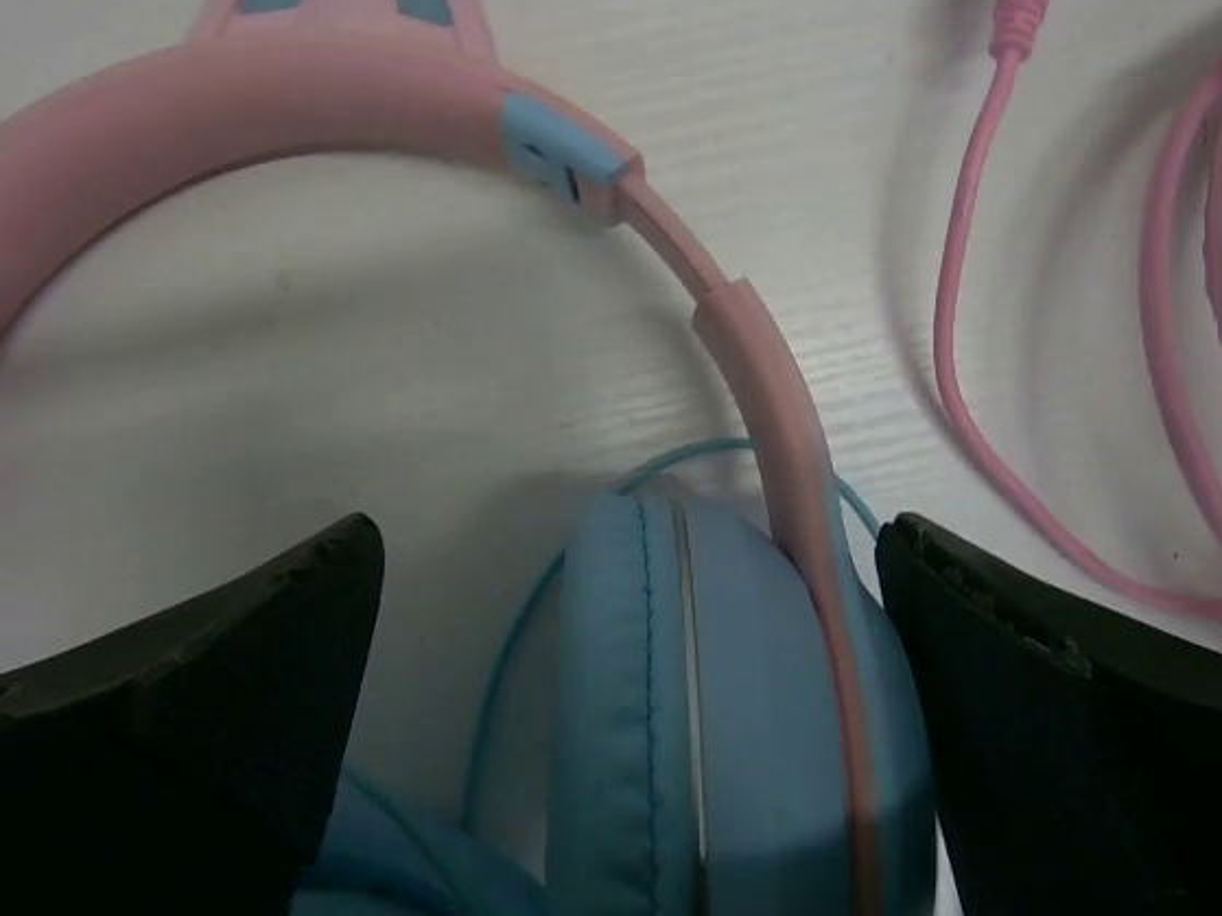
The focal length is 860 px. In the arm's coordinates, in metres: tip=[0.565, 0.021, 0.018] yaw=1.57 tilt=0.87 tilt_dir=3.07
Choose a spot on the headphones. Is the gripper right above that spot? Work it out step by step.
Headphones: pixel (744, 764)
Going straight down, the gripper lands at: (628, 532)
Gap right in the picture ≈ 0.007 m
Gap up in the picture ≈ -0.016 m
Picture right, in the arm's axes = (cos(yaw), sin(yaw)) = (cos(1.57), sin(1.57)) = (0.001, 1.000)
Picture up, in the arm's axes = (-sin(yaw), cos(yaw)) = (-1.000, 0.001)
Move = gap right × picture right + gap up × picture up = 0.007 × (0.001, 1.000) + (-0.016) × (-1.000, 0.001) = (0.016, 0.007) m
New position = tip + move = (0.565, 0.021) + (0.016, 0.007) = (0.581, 0.028) m
Length of the move = √(0.016² + 0.007²) = 0.017 m
Lined up (within 0.02 m)? 0.017 < 0.02, so yes
